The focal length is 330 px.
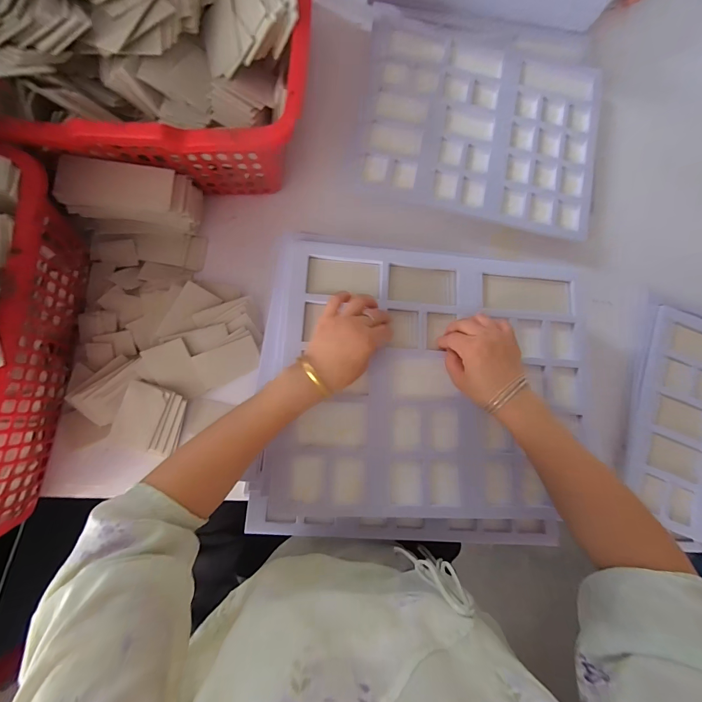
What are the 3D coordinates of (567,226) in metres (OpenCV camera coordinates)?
(0.372, -0.213, 0.563)

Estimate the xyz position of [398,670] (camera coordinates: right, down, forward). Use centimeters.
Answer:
(3.2, 21.7, 22.3)

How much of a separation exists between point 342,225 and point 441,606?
1.685ft

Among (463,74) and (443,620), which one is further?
(463,74)

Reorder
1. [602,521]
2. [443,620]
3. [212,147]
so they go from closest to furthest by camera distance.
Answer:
1. [443,620]
2. [602,521]
3. [212,147]

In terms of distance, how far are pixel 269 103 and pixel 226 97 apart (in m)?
0.054

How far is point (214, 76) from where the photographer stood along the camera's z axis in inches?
16.82

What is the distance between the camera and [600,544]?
1.102 feet

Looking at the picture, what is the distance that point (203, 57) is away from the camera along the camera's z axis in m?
0.435

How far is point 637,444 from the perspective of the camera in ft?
1.714

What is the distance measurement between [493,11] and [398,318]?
0.660 meters

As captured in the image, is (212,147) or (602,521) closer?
(602,521)

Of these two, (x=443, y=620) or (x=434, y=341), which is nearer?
(x=443, y=620)

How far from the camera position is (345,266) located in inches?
17.85

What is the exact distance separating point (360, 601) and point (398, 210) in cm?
52.9

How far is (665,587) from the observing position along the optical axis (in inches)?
11.12

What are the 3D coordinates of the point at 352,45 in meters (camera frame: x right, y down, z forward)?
(0.003, -0.542, 0.585)

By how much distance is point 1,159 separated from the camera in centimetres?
34.3

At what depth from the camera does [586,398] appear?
0.456 metres

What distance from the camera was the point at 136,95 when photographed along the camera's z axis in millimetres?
395

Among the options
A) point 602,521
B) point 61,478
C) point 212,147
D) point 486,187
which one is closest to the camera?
point 602,521

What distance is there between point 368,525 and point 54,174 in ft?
2.008

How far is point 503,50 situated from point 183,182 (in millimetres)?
614
